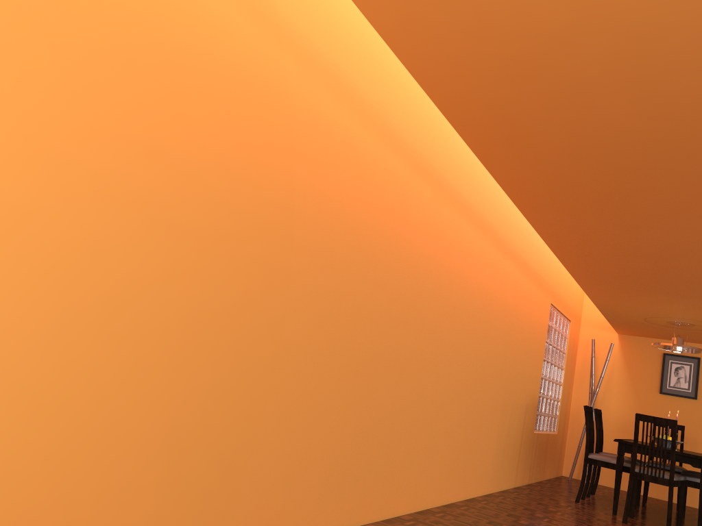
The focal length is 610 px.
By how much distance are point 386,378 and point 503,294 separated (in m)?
1.88

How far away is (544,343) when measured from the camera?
5809mm

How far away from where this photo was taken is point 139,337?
5.55ft

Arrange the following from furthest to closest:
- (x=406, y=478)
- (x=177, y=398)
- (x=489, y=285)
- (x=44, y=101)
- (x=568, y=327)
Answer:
(x=568, y=327) > (x=489, y=285) > (x=406, y=478) > (x=177, y=398) > (x=44, y=101)

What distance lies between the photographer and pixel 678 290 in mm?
4419

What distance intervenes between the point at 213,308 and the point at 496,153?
1389mm

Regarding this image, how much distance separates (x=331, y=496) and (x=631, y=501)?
3.34m

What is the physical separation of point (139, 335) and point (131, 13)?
0.86 meters

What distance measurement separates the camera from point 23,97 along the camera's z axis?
4.49ft

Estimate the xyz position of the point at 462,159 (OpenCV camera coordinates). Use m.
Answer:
(0.67, -0.62, 3.67)

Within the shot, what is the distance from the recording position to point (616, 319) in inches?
241

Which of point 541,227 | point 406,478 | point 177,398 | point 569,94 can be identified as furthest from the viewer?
point 541,227

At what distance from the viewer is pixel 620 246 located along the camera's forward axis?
360 centimetres

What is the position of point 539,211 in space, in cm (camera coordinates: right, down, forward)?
(101, -27, 325)

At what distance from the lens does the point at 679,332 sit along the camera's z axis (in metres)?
5.66

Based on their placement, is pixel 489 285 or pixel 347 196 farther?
pixel 489 285

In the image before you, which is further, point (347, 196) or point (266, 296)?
point (347, 196)

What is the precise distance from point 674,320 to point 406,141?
389cm

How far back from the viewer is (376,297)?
286 cm

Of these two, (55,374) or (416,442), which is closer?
(55,374)

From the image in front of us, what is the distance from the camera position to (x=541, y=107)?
2130mm

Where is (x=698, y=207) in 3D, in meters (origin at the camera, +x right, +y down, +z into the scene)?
(1.58, -0.25, 2.77)

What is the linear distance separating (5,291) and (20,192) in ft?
0.74
